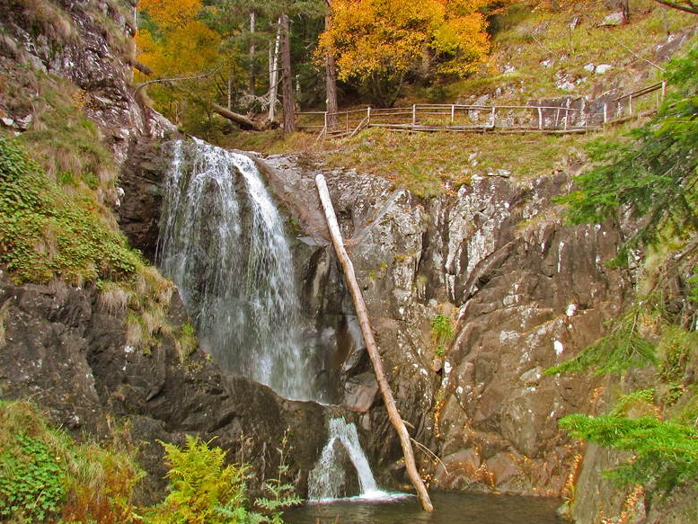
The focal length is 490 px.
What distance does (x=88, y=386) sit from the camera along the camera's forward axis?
656cm

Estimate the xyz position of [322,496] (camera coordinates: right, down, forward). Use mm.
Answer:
(-512, 4427, 9054)

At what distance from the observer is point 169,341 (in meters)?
8.24

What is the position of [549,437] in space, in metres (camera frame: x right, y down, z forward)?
(4.21, 3.69, 10.22)

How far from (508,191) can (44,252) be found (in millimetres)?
11364

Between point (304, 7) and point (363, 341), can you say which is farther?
point (304, 7)

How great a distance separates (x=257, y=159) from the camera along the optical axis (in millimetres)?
15868

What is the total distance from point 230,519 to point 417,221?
1052 cm

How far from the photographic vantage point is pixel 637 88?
59.1 ft

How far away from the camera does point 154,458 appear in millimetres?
6843

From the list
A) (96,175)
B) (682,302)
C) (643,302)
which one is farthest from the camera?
(96,175)

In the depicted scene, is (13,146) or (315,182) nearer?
(13,146)

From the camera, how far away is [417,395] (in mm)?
11490

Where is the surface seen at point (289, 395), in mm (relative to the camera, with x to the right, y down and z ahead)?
(-1385, 3099, 11211)

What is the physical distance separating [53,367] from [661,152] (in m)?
7.31

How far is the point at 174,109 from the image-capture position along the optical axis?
22891 mm

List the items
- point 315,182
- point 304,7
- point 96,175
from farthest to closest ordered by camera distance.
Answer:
point 304,7 > point 315,182 > point 96,175

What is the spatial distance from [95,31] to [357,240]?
8534 mm

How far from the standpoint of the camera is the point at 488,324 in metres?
11.9

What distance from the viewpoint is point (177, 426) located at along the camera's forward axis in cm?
778

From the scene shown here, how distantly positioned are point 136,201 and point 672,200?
10390 mm

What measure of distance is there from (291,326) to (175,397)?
4399 mm

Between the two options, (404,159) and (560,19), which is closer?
(404,159)
